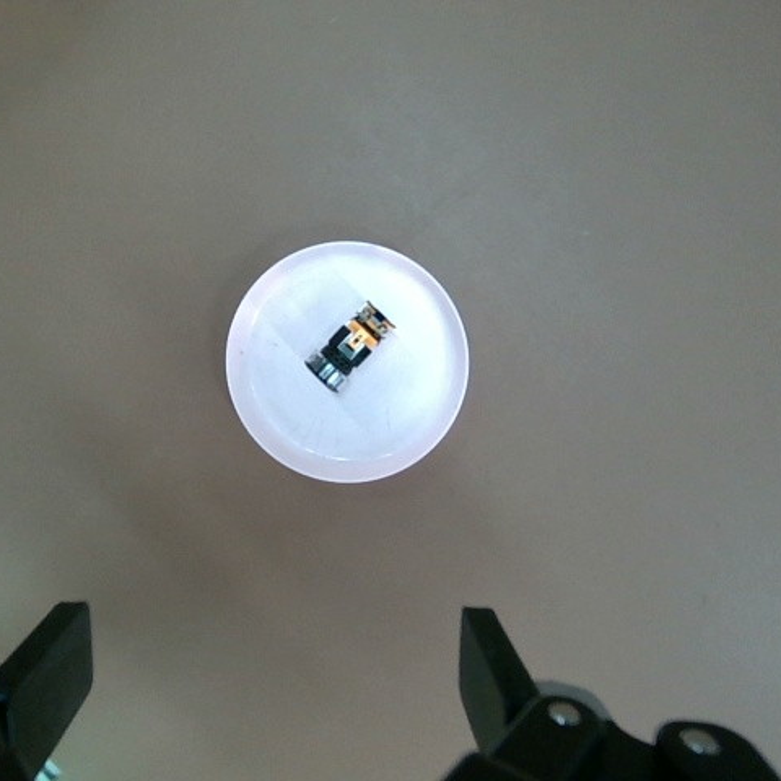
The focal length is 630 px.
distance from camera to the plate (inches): 19.8
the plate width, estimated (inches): 7.3
